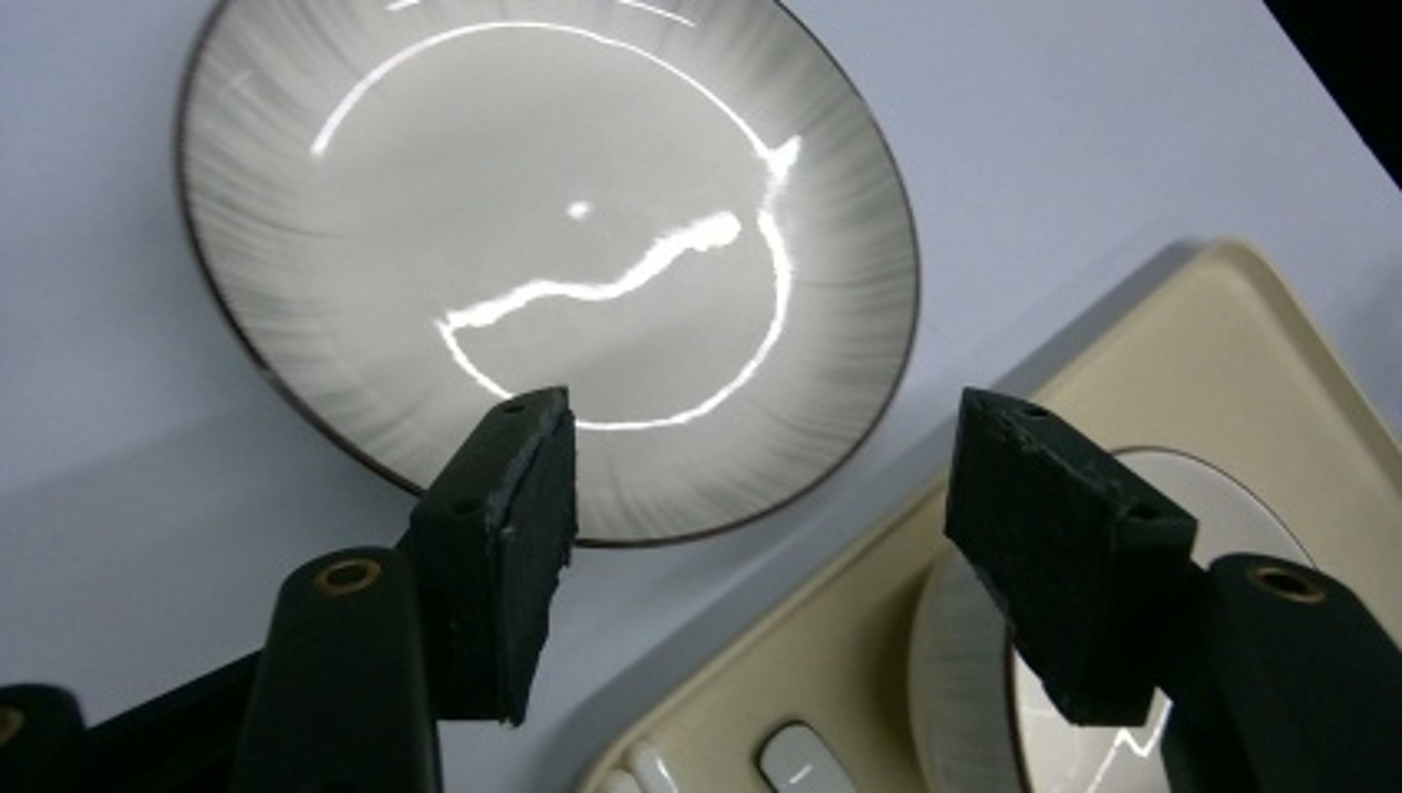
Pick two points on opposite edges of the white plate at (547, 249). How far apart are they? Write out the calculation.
Physical span ≈ 17.3 cm
Edges: (209, 272), (917, 272)
Span in the image = 917 - 209 = 708 px
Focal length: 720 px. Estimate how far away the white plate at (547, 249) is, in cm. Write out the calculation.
Depth = focal length · physical span / span in the image = 720 · 17.3 / 708 = 17.6 cm
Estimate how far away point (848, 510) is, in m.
0.21
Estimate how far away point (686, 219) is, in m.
0.21
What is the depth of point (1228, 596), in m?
0.06
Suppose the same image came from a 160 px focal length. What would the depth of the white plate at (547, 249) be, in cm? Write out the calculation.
Depth = focal length · physical span / span in the image = 160 · 17.3 / 708 = 3.9 cm
